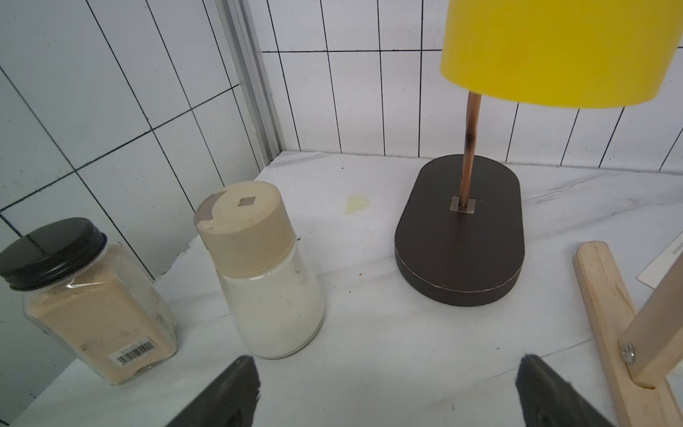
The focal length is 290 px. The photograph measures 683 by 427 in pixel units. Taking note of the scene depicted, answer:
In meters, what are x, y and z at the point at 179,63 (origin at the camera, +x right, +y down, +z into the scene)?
(-0.188, -0.167, 0.360)

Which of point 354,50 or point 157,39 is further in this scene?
point 354,50

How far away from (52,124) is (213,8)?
0.744ft

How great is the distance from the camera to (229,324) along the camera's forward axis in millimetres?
235

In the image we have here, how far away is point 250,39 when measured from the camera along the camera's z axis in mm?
421

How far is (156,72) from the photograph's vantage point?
0.339 meters

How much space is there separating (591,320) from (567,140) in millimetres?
282

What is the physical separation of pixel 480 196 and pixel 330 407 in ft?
0.717

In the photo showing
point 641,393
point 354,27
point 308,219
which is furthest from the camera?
point 354,27

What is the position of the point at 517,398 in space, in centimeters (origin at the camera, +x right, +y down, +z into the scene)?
(10.6, 10.3, 16.4)

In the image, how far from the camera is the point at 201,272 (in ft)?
0.933

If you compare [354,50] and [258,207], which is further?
[354,50]

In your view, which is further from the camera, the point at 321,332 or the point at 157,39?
the point at 157,39

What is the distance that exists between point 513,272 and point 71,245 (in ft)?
0.918

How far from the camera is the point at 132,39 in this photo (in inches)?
12.38

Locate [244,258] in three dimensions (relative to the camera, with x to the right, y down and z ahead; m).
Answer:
(-0.050, 0.022, 0.161)

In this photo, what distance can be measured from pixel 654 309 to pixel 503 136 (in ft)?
0.997

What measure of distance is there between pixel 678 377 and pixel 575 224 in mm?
139

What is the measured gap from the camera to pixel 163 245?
35.2 centimetres

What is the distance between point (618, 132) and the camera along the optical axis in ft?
1.115

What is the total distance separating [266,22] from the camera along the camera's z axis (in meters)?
0.412

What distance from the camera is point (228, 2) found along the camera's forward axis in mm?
394

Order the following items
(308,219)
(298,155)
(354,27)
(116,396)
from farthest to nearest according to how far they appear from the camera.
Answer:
(298,155)
(354,27)
(308,219)
(116,396)
